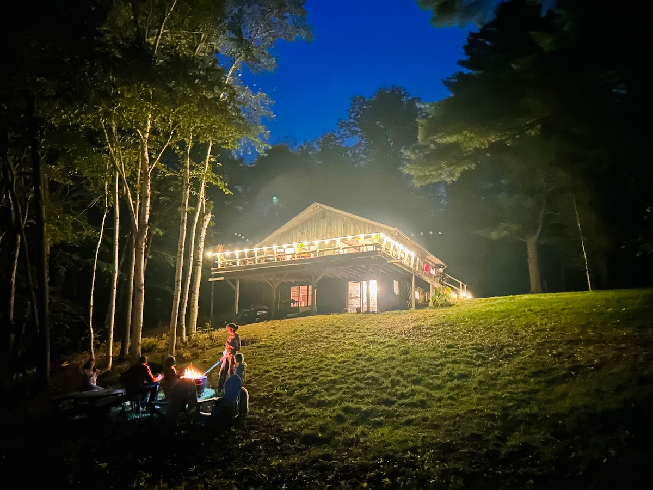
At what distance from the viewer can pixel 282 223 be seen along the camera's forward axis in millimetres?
44062

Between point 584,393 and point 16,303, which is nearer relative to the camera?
point 584,393

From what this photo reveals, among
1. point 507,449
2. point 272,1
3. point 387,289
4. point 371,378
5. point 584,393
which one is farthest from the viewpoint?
point 387,289

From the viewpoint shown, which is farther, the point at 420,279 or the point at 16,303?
the point at 420,279

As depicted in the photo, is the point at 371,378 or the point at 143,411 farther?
the point at 371,378

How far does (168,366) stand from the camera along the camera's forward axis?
9.87 m

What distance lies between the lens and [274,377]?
11758 millimetres

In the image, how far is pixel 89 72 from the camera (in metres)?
10.8

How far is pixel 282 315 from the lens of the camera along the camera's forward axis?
25.9m

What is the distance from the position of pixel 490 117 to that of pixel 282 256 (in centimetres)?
1587

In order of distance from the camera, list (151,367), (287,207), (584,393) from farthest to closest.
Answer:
(287,207) > (151,367) > (584,393)

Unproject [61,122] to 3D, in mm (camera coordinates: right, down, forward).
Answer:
(-7803, -3593, 12805)

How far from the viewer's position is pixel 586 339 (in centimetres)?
1195

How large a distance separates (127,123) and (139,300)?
5.70m

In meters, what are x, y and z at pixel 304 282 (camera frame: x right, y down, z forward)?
(-1.41, 2.38, 27.81)

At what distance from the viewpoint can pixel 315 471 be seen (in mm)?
6309

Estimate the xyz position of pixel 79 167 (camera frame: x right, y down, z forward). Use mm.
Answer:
(-8508, -2655, 15008)

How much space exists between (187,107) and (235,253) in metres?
12.6

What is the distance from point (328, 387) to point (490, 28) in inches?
679

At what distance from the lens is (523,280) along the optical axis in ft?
137

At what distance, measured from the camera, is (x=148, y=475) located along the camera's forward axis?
237 inches

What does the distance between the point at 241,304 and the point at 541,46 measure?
104 ft

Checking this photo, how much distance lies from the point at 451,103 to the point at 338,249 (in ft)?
37.8
